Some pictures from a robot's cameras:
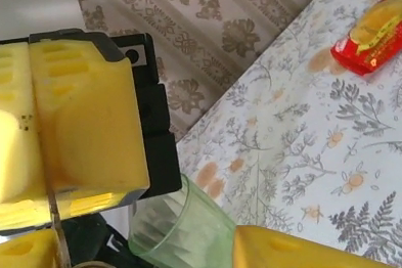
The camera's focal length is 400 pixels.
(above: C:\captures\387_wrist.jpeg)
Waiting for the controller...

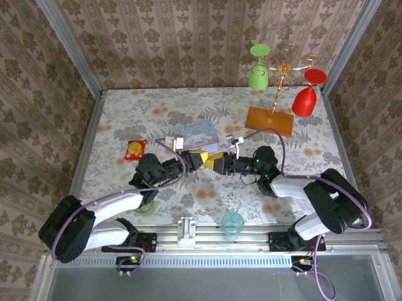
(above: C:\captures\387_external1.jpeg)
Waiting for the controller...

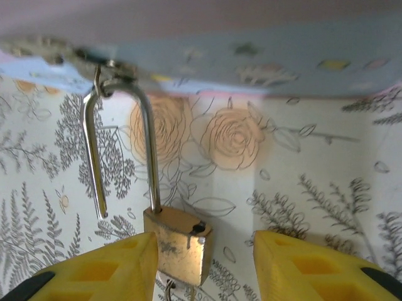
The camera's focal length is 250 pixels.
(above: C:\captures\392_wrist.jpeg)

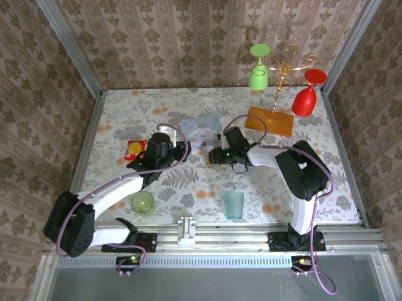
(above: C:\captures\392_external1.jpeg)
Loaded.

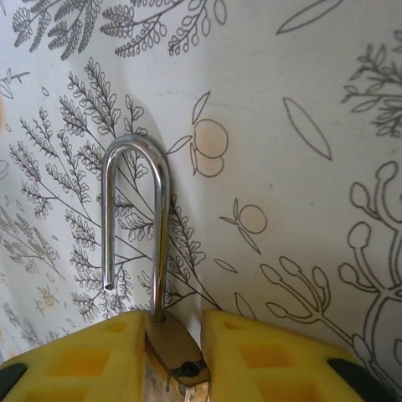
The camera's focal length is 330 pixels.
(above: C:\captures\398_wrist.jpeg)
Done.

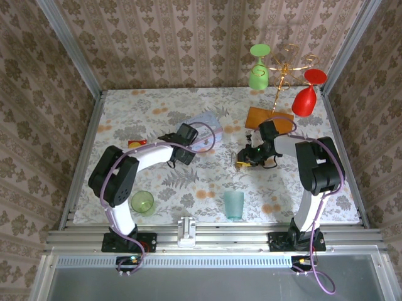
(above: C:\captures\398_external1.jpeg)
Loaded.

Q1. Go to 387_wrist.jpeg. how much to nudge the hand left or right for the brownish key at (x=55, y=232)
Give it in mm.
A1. 20 millimeters to the left

